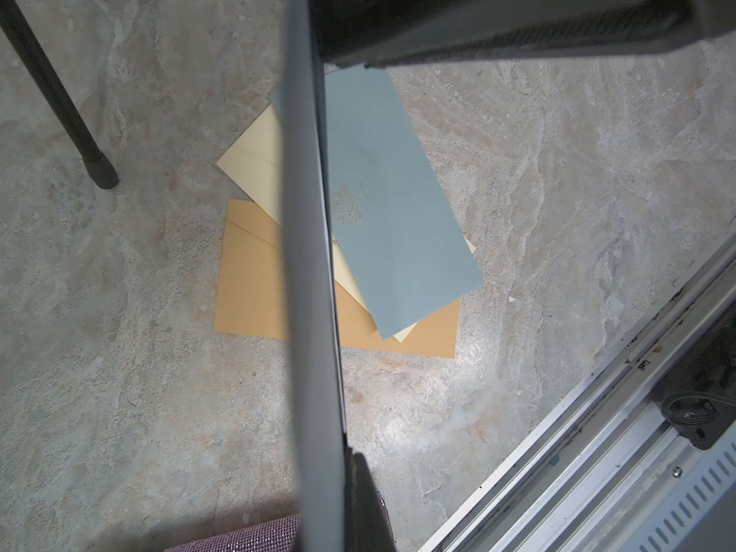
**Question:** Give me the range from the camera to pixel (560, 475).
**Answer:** 11.6 inches.

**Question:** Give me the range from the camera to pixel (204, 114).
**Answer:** 10.2 inches.

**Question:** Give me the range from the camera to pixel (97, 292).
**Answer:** 9.3 inches.

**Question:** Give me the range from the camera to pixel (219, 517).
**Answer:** 9.5 inches.

